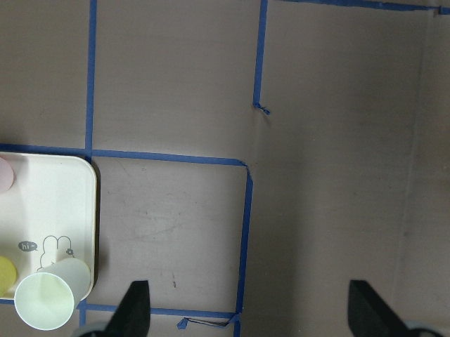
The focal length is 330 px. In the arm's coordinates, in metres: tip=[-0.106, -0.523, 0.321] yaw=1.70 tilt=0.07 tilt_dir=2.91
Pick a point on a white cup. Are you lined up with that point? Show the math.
White cup: at (47, 296)
Going straight down, the gripper lands at: (231, 198)
Error right in the picture ≈ -0.264 m
Error up in the picture ≈ -0.131 m
Picture right, in the arm's axes = (cos(yaw), sin(yaw)) = (cos(1.70), sin(1.70)) = (-0.129, 0.992)
Picture up, in the arm's axes = (-sin(yaw), cos(yaw)) = (-0.992, -0.129)
Move = error right × picture right + error up × picture up = -0.264 × (-0.129, 0.992) + (-0.131) × (-0.992, -0.129) = (0.164, -0.245) m
Target = tip + move = (-0.106, -0.523) + (0.164, -0.245) = (0.058, -0.768) m
Distance to move = √(0.164² + (-0.245)²) = 0.295 m
Lined up (within 0.02 m)? 0.295 ≥ 0.02, so no
